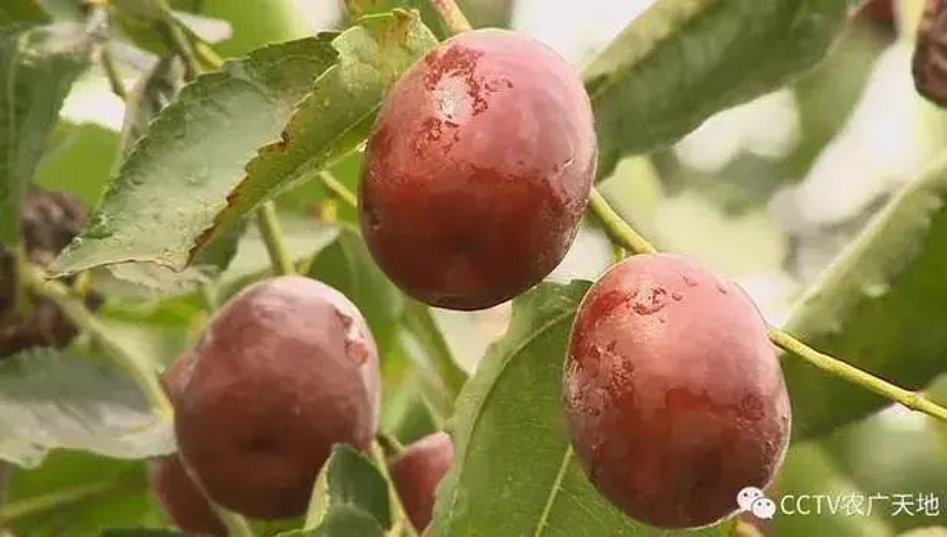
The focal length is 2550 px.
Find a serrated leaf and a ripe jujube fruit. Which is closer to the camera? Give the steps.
Serrated leaf: pixel (197, 160), depth ≈ 32.3 cm
Ripe jujube fruit: pixel (476, 171), depth ≈ 29.1 cm
Comparison: 29.1 < 32.3
Answer: ripe jujube fruit
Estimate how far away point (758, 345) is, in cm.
30.5
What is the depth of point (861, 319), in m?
0.426
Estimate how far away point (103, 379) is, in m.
0.424
